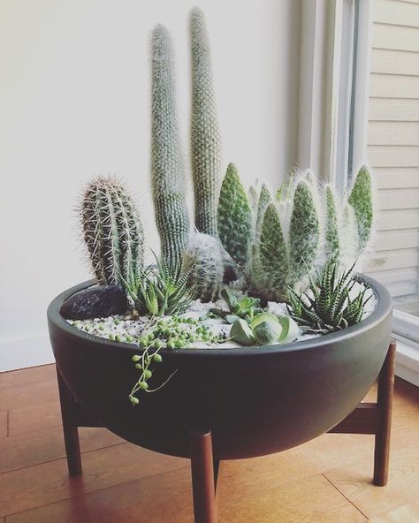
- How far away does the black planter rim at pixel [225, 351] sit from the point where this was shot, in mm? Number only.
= 798
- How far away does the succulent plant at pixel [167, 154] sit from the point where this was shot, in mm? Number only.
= 1060
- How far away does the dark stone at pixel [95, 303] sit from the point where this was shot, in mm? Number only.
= 968
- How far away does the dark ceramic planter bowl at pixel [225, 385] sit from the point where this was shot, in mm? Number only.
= 797
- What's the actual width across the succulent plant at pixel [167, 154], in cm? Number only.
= 4.1
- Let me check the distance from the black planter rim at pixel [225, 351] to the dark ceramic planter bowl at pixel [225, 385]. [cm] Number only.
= 3.7
